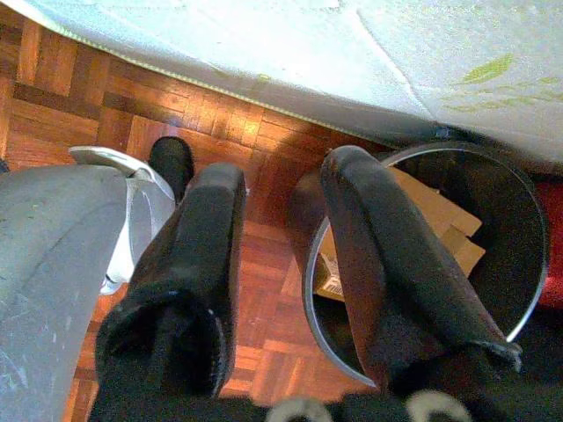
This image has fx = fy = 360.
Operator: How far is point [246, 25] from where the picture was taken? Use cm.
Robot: I'd say 25.1 cm.
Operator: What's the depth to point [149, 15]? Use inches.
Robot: Depth: 11.1 in.
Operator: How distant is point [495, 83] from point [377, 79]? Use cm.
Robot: It comes to 9.1 cm.
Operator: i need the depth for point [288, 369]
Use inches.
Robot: Roughly 30.3 in.
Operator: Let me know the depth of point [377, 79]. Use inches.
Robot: 11.9 in from the camera.
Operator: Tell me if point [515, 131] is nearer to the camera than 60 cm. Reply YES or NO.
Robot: YES
